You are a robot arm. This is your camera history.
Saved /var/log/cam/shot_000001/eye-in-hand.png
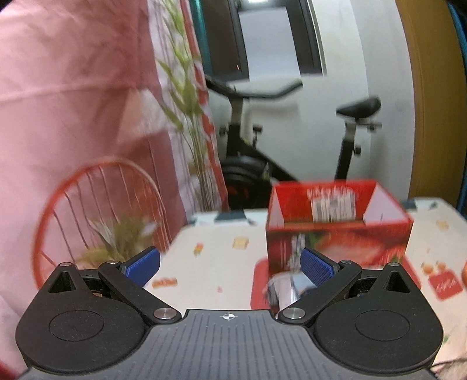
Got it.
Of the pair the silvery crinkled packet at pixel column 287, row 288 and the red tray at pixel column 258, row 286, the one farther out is the red tray.
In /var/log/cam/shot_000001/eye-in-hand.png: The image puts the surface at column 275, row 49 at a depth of 117.9 cm.
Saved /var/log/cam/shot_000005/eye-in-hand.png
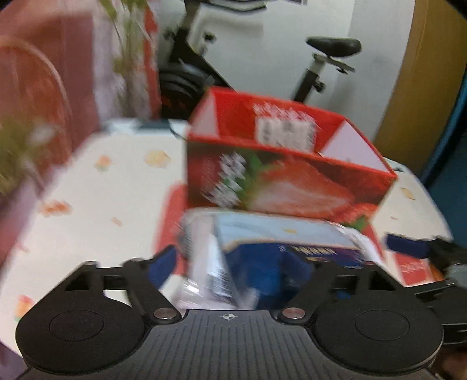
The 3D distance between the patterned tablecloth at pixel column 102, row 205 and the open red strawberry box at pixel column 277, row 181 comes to 28.1 cm.
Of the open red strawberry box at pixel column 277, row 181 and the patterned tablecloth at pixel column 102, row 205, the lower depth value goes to the open red strawberry box.
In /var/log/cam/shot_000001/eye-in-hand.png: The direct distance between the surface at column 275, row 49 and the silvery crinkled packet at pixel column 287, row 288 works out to 140.7 cm.
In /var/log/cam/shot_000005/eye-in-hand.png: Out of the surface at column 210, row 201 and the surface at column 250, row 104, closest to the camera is the surface at column 210, row 201.
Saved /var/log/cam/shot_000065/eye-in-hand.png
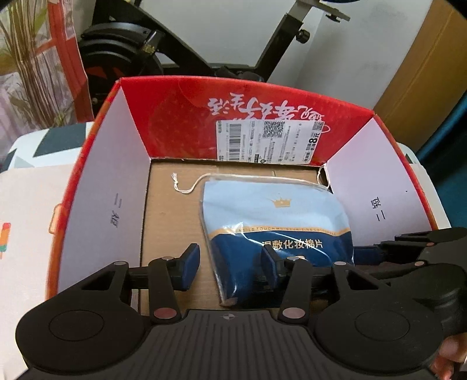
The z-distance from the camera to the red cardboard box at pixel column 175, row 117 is 21.9 cm.
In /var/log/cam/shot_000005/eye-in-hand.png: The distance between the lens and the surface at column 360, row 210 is 30.6 cm.
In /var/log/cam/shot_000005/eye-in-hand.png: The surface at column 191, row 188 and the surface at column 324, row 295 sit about 25.4 cm from each other.
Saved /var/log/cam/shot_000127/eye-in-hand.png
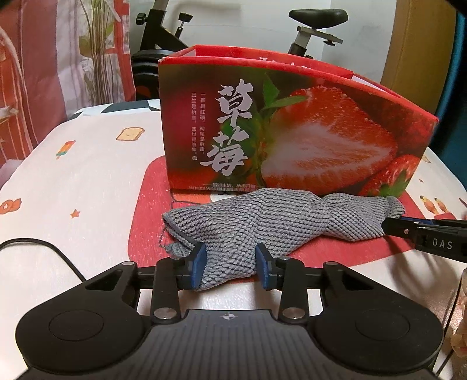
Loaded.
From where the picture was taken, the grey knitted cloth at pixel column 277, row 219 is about 17.1 cm away.
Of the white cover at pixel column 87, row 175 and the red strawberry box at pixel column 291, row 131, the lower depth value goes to the red strawberry box.
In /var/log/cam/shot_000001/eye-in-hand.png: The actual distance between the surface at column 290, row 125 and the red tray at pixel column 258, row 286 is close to 107.4 cm.
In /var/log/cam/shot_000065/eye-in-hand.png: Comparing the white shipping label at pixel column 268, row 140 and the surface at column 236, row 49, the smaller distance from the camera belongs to the white shipping label at pixel column 268, row 140.
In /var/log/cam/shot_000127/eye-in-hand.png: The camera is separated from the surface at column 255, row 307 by 14.5 cm.
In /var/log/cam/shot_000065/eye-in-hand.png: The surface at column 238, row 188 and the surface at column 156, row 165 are 11.3 cm apart.
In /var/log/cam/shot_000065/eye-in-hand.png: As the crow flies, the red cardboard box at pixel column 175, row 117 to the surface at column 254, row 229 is 14.2 cm.
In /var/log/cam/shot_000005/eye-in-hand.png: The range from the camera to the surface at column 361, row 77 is 78.0 cm.
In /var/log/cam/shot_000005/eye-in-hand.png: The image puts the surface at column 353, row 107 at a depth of 87.1 cm.
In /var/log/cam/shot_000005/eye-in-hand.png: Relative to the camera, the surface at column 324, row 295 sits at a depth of 6.8 cm.
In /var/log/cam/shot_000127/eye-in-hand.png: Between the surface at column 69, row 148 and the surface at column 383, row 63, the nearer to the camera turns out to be the surface at column 69, row 148.
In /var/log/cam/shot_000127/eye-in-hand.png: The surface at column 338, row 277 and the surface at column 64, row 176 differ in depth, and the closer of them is the surface at column 338, row 277.
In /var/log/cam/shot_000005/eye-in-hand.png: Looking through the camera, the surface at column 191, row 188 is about 30.1 cm away.
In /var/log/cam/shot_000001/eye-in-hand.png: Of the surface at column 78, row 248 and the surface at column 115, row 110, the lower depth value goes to the surface at column 78, row 248.
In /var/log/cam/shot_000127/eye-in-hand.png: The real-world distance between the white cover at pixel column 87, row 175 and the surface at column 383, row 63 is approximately 90.0 cm.
